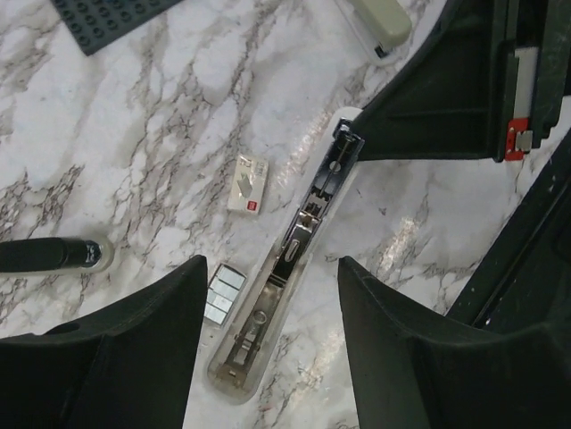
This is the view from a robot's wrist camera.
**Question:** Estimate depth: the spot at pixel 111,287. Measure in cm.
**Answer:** 33.5 cm

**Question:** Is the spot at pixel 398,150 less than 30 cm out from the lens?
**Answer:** yes

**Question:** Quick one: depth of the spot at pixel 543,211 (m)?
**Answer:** 0.350 m

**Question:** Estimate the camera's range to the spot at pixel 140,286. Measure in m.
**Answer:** 0.336 m

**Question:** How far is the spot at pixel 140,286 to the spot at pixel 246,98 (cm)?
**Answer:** 21.3 cm

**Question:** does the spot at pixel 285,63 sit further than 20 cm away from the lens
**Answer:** yes

